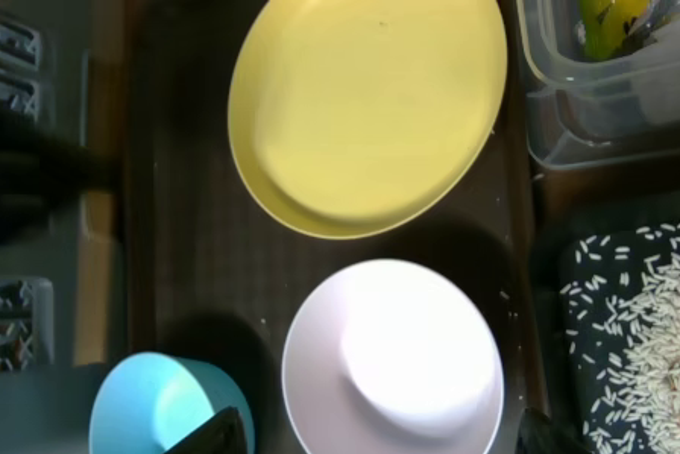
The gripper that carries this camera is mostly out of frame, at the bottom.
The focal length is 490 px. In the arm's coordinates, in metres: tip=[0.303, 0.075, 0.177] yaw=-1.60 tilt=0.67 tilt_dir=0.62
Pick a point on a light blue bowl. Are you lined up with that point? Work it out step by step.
Light blue bowl: at (164, 394)
Spot straight below the gripper: (525, 365)
Gap right in the picture ≈ -0.256 m
Gap up in the picture ≈ -0.032 m
Picture right, in the arm's axes = (cos(yaw), sin(yaw)) = (cos(-1.60), sin(-1.60)) = (-0.029, -1.000)
Picture up, in the arm's axes = (-sin(yaw), cos(yaw)) = (1.000, -0.029)
Move = gap right × picture right + gap up × picture up = -0.256 × (-0.029, -1.000) + (-0.032) × (1.000, -0.029) = (-0.025, 0.257) m
Goal = tip + move = (0.303, 0.075) + (-0.025, 0.257) = (0.278, 0.332) m
Distance to move = √((-0.025)² + 0.257²) = 0.258 m
Lined up (within 0.02 m)? 0.258 ≥ 0.02, so no
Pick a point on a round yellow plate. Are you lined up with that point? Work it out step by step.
Round yellow plate: at (365, 100)
Spot straight below the gripper: (525, 365)
Gap right in the picture ≈ -0.094 m
Gap up in the picture ≈ 0.160 m
Picture right, in the arm's axes = (cos(yaw), sin(yaw)) = (cos(-1.60), sin(-1.60)) = (-0.029, -1.000)
Picture up, in the arm's axes = (-sin(yaw), cos(yaw)) = (1.000, -0.029)
Move = gap right × picture right + gap up × picture up = -0.094 × (-0.029, -1.000) + 0.160 × (1.000, -0.029) = (0.163, 0.089) m
Goal = tip + move = (0.303, 0.075) + (0.163, 0.089) = (0.466, 0.164) m
Distance to move = √(0.163² + 0.089²) = 0.186 m
Lined up (within 0.02 m)? 0.186 ≥ 0.02, so no
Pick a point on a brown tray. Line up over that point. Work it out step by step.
Brown tray: at (225, 271)
Spot straight below the gripper: (525, 365)
Gap right in the picture ≈ -0.206 m
Gap up in the picture ≈ 0.057 m
Picture right, in the arm's axes = (cos(yaw), sin(yaw)) = (cos(-1.60), sin(-1.60)) = (-0.029, -1.000)
Picture up, in the arm's axes = (-sin(yaw), cos(yaw)) = (1.000, -0.029)
Move = gap right × picture right + gap up × picture up = -0.206 × (-0.029, -1.000) + 0.057 × (1.000, -0.029) = (0.063, 0.204) m
Goal = tip + move = (0.303, 0.075) + (0.063, 0.204) = (0.366, 0.279) m
Distance to move = √(0.063² + 0.204²) = 0.214 m
Lined up already (within 0.02 m)? 0.214 ≥ 0.02, so no
